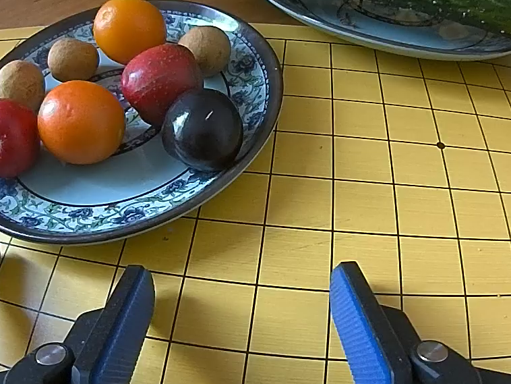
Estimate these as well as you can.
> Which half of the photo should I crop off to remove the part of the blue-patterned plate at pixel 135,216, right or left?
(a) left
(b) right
(a)
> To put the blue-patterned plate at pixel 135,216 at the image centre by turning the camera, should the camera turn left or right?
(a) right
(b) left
(b)
